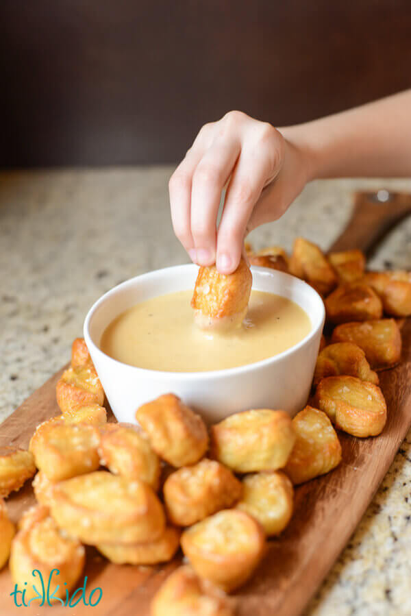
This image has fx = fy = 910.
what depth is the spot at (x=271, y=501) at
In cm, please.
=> 40.0 centimetres
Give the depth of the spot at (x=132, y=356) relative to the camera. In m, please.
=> 0.470 metres
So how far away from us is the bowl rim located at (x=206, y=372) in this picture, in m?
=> 0.425 metres
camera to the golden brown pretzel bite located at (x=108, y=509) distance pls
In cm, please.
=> 37.8 centimetres
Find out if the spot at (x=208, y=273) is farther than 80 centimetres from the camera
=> No
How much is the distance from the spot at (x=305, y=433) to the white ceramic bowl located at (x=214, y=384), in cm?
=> 5.1 centimetres
